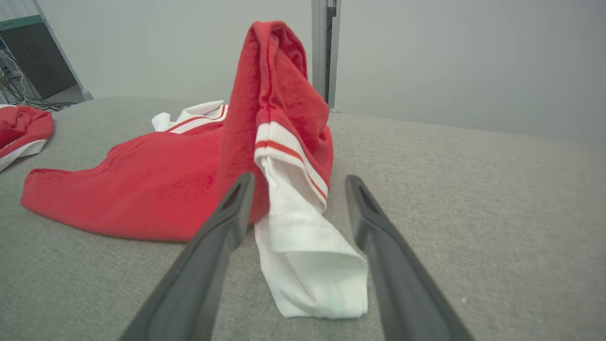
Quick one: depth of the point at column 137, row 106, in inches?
I'd estimate 17.1 in.
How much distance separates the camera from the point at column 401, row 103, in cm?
I'd say 60.0 cm.
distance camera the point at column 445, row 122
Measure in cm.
Somewhere near 58.9 cm.
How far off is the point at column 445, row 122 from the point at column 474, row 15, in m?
About 0.237 m.
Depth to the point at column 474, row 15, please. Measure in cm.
It's about 45.0 cm away.
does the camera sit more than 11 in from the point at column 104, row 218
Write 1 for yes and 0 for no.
0
